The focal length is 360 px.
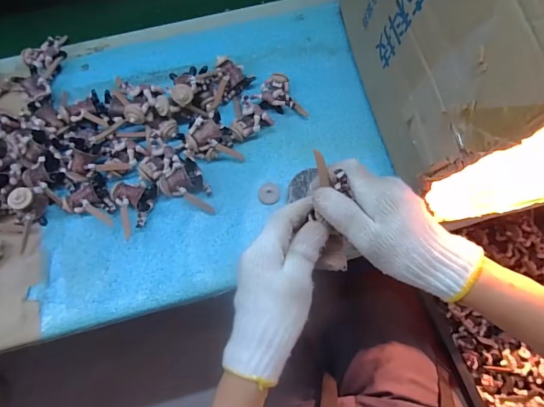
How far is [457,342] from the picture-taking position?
25.44 inches

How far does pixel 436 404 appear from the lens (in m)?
0.509

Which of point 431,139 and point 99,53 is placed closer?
point 431,139

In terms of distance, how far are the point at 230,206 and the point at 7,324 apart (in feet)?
0.980

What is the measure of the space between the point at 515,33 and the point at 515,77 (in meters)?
0.032

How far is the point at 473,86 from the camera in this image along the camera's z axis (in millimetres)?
296

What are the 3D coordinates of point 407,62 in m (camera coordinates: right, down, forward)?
(0.151, -0.158, 0.383)

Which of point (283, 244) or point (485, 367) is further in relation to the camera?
point (485, 367)

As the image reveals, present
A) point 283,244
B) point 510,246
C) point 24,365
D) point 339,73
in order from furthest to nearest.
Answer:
point 24,365 > point 510,246 > point 339,73 > point 283,244

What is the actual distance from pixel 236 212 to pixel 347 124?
0.205 metres

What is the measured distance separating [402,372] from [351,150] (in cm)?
33.2

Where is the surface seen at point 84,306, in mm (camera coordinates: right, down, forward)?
(-228, 123, 453)

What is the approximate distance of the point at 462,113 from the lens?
1.023ft

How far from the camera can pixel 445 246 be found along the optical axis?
309 millimetres

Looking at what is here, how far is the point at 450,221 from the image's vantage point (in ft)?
1.497

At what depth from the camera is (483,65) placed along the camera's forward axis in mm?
283

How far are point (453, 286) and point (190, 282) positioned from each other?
11.71 inches

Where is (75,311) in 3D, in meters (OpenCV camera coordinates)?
(-0.237, 0.128, 0.452)

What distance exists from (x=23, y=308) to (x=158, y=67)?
377mm

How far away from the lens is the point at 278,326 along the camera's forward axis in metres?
0.313

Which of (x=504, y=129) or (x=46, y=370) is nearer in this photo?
(x=504, y=129)

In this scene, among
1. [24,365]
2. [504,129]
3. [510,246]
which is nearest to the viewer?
[504,129]

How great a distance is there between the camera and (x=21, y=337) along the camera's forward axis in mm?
445
